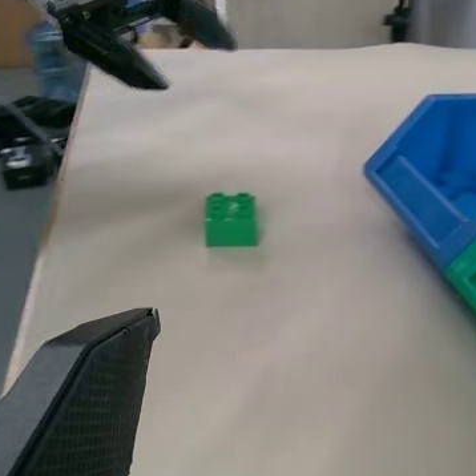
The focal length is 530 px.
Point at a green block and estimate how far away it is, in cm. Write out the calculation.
Position in the image: (230, 221)
Opposite edges: (204, 220), (257, 220)
Size in the image = 257 - 204 = 53 px
Real size: about 3.0 cm
Distance from the camera = focal length * real size / size in the image = 530 * 3.0 / 53 = 30.0 cm
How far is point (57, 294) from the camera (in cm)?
26.4
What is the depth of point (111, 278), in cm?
27.8
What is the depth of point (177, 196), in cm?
35.2
